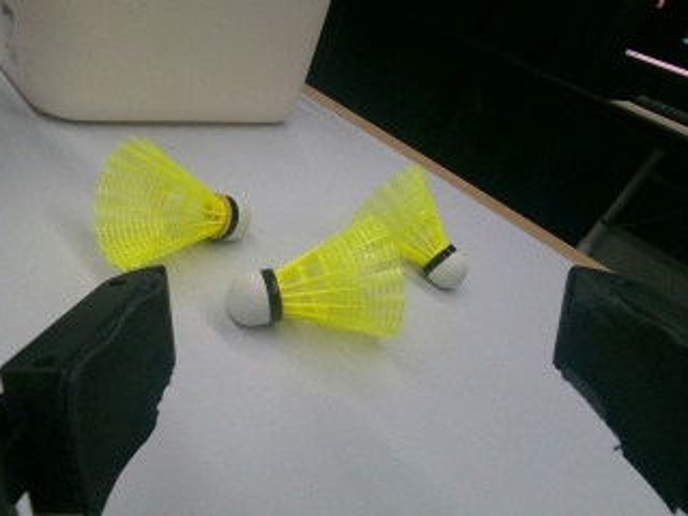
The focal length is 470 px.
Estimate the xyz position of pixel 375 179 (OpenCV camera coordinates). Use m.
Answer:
(0.029, -0.073, 0.438)

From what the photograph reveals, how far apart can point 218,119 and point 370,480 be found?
1.090 feet

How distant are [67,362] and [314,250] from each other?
175mm

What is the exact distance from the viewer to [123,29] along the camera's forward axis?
309mm

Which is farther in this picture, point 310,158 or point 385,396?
point 310,158

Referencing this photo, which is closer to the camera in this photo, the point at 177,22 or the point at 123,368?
the point at 123,368

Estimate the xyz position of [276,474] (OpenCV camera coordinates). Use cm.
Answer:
(-2.6, 8.1, 17.4)

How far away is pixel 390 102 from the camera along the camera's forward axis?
1593 mm

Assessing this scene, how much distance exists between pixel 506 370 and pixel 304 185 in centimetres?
20.6

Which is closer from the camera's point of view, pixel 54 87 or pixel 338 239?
pixel 338 239

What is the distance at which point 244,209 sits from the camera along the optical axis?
0.897ft

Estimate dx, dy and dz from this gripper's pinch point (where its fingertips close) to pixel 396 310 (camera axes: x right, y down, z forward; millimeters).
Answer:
(21, 17, 113)

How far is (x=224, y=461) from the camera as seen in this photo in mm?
171

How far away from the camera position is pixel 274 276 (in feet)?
0.726

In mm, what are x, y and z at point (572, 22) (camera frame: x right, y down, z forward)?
(664, -684, 1376)

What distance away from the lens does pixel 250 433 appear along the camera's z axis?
0.602 feet

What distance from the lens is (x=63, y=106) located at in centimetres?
31.9

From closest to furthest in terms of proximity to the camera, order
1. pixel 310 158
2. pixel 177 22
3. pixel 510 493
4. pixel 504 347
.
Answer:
pixel 510 493 → pixel 504 347 → pixel 177 22 → pixel 310 158

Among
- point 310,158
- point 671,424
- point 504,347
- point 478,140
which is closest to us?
point 671,424

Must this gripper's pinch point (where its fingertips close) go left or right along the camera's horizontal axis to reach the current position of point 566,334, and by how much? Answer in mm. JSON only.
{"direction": "right", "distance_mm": 39}

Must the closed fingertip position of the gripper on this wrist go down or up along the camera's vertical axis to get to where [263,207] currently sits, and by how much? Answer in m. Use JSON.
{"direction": "up", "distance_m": 0.044}

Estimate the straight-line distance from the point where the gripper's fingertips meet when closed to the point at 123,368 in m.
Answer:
0.058

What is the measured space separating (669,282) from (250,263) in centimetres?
164.7

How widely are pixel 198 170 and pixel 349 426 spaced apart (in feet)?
0.732

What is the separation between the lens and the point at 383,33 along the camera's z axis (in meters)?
1.497

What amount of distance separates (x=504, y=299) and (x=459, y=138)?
1.342 meters

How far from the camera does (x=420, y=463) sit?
0.201 metres
